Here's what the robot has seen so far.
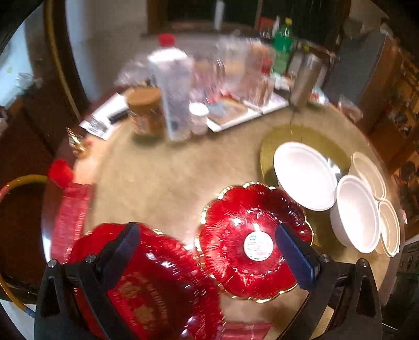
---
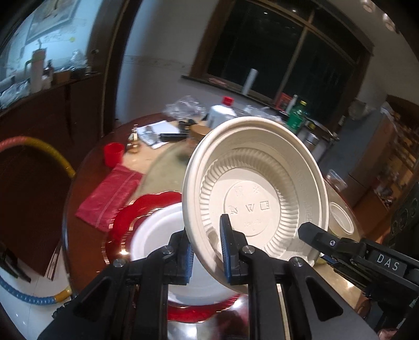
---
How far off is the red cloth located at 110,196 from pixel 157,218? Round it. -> 16 centimeters
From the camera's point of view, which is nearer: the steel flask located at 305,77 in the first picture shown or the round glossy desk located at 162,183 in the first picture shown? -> The round glossy desk
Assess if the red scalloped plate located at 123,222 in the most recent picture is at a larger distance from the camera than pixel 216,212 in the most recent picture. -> Yep
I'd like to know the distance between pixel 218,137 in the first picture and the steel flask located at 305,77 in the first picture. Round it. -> 33 centimeters
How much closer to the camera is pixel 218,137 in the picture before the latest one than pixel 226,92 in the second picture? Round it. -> 108 centimeters
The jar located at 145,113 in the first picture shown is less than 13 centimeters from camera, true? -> Nope
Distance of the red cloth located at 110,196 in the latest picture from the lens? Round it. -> 28 centimeters
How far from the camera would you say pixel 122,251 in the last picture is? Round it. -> 18 centimeters
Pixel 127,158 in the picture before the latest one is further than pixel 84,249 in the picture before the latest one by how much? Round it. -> 16 centimeters
